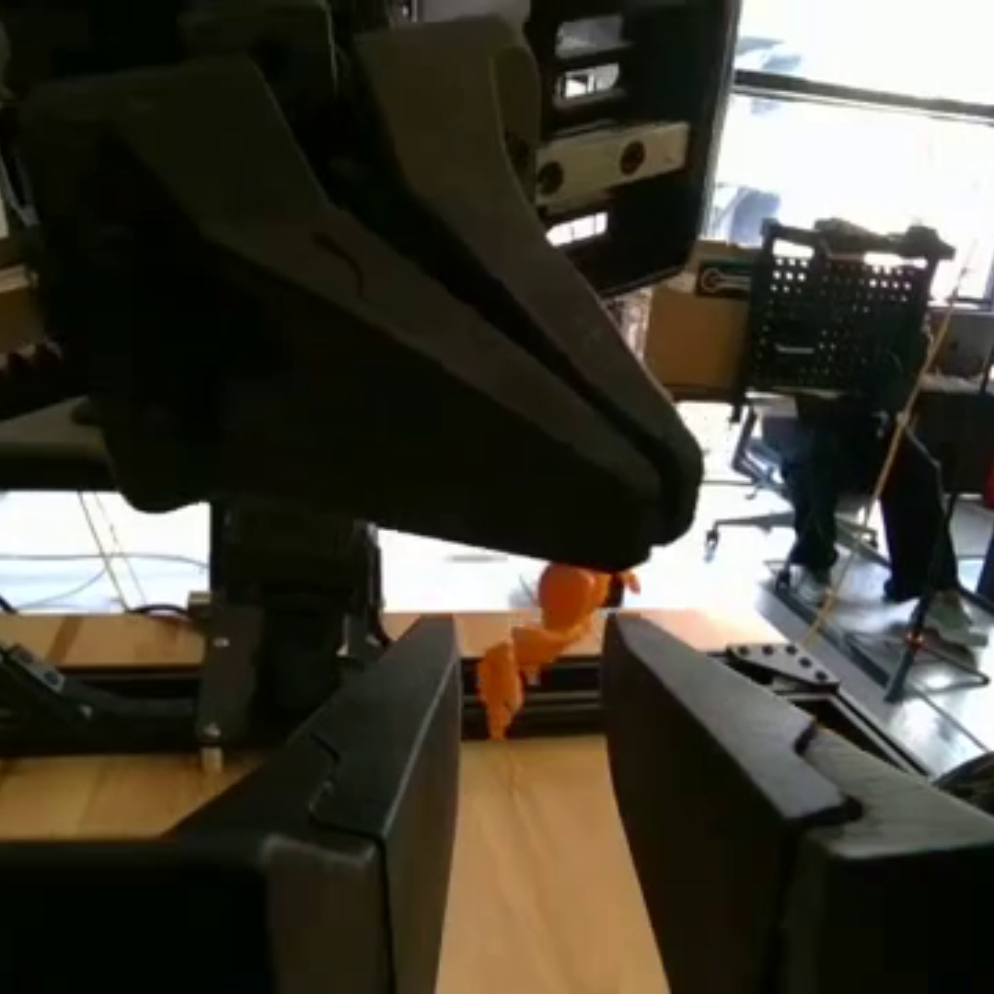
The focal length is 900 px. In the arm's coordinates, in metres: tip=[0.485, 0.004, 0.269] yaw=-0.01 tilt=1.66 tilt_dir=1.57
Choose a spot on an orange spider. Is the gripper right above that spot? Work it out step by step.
Orange spider: pixel (572, 589)
Spot straight below the gripper: (544, 648)
Gap right in the picture ≈ 0.001 m
Gap up in the picture ≈ -0.006 m (measured parallel to the ground, though from here the point appears above the landing spot)
Picture right, in the arm's axes = (cos(yaw), sin(yaw)) = (cos(-0.01), sin(-0.01)) = (1.000, -0.010)
Picture up, in the arm's axes = (-sin(yaw), cos(yaw)) = (0.010, 1.000)
Move = gap right · picture right + gap up · picture up = 0.001 · (1.000, -0.010) + (-0.006) · (0.010, 1.000) = (0.001, -0.006) m
New position = tip + move = (0.485, 0.004) + (0.001, -0.006) = (0.486, -0.002) m
Length of the move = √(0.001² + (-0.006)²) = 0.006 m
Lined up (within 0.02 m)? 0.006 < 0.02, so yes
